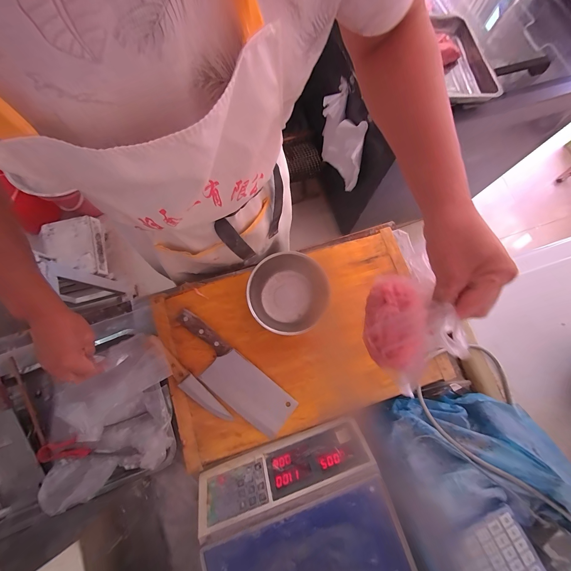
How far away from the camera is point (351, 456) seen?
1.585 ft

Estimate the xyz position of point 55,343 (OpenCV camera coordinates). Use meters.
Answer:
(-0.359, 0.090, 0.403)

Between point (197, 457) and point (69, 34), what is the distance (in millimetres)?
608

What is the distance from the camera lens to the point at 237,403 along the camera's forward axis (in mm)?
529

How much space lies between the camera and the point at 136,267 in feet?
5.241

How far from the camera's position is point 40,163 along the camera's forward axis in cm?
20.3

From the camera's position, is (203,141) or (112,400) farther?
(112,400)

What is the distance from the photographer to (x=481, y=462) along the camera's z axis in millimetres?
431

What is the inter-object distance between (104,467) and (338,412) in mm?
473

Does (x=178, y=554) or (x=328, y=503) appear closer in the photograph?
(x=328, y=503)

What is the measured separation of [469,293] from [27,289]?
1.975 ft

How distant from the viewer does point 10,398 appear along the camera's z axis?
54.5 cm

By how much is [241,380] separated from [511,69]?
133.8 cm

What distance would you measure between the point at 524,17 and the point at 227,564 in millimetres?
1872

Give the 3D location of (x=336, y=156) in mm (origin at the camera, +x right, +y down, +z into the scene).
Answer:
(221, -556, 1111)

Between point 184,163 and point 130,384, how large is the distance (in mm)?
415

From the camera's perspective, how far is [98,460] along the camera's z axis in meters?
0.516

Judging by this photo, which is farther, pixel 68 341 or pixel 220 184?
pixel 68 341

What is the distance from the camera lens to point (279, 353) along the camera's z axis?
0.563 meters

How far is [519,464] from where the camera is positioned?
1.359ft

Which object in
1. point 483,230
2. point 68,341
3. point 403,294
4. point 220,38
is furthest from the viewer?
point 68,341

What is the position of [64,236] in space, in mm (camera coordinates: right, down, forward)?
(-1165, -260, 1364)

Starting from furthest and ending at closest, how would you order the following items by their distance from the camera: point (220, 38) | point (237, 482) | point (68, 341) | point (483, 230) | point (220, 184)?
point (237, 482), point (68, 341), point (220, 184), point (483, 230), point (220, 38)
